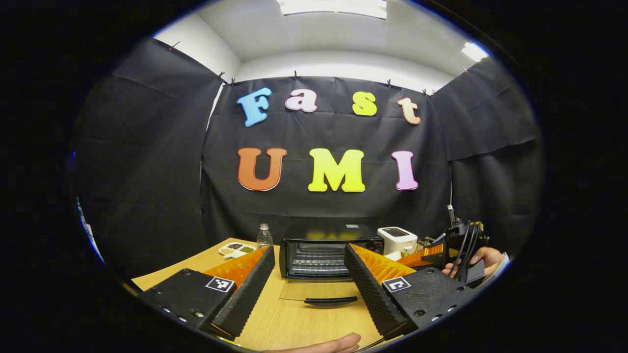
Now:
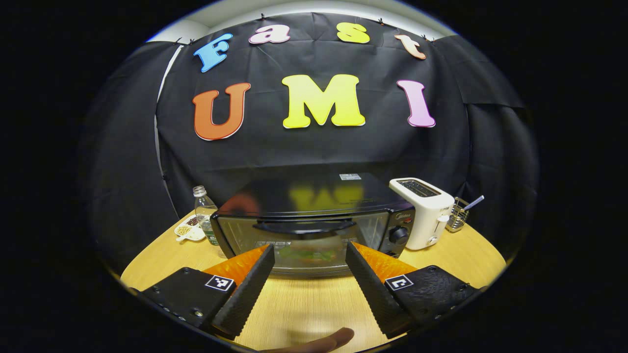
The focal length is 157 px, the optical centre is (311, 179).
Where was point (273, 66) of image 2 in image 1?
[303, 137]
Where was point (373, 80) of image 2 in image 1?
[374, 153]
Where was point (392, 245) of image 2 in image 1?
hidden
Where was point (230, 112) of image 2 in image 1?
[269, 171]
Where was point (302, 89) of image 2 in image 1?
[323, 162]
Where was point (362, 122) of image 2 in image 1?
[362, 189]
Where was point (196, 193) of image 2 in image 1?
[262, 228]
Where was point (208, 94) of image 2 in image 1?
[251, 150]
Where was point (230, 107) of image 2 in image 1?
[270, 167]
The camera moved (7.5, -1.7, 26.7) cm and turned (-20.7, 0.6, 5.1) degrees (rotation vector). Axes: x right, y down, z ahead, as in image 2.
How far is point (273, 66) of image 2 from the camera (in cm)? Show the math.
Match in image 1: (303, 137)
Lens distortion: too large to triangulate
Estimated depth: about 51.0 cm
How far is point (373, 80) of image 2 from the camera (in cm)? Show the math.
Match in image 1: (374, 153)
Lens distortion: too large to triangulate
Estimated depth: about 54.1 cm
